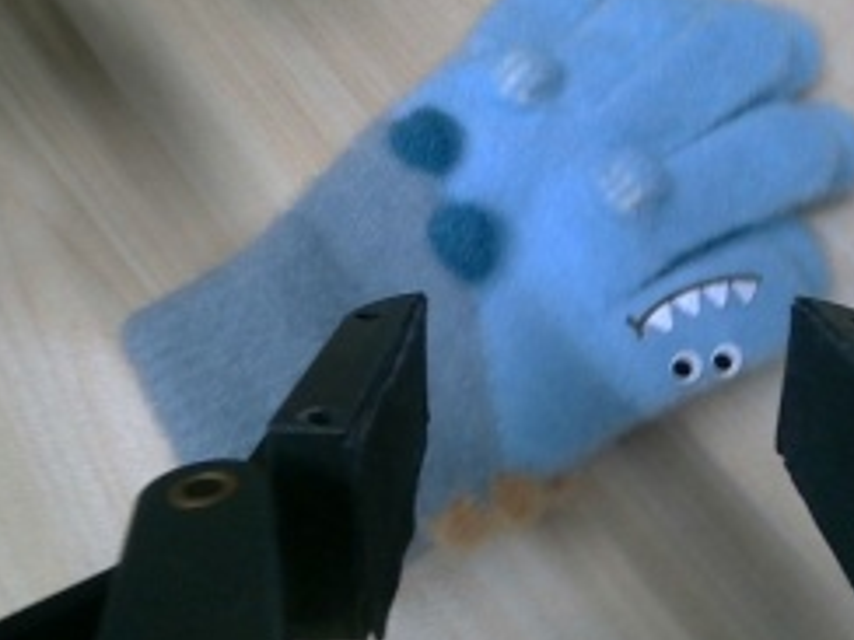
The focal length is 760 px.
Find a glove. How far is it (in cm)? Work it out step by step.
Pixel: (610, 222)
Opposite edges: (382, 117), (649, 419)
Size in the image = √((649 - 382)² + (419 - 117)²) = 403 px
Real size ≈ 7.3 cm
Distance = focal length · real size / size in the image = 760 · 7.3 / 403 = 13.8 cm
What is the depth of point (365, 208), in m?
0.140
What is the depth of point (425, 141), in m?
0.139
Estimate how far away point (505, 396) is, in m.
0.134
